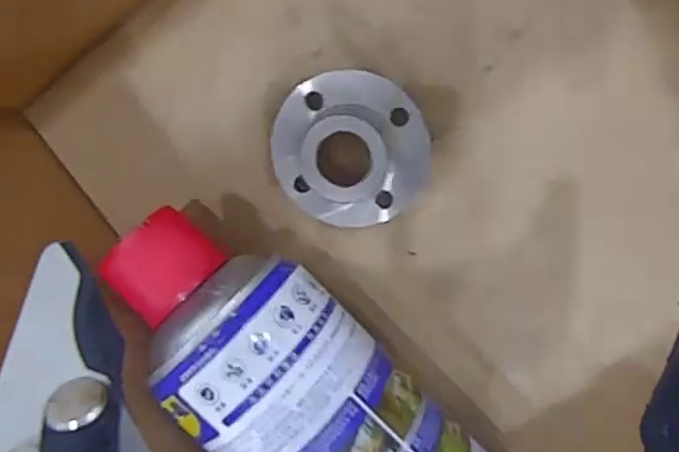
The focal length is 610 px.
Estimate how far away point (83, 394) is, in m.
0.085
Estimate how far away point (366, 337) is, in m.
0.204
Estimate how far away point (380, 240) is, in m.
0.227
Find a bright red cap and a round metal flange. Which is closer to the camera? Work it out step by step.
Bright red cap: at (165, 255), depth ≈ 19.0 cm
Round metal flange: at (352, 149), depth ≈ 21.4 cm
Depths: 19.0 < 21.4
Closer: bright red cap
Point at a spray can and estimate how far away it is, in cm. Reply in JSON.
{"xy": [267, 372], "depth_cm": 17.6}
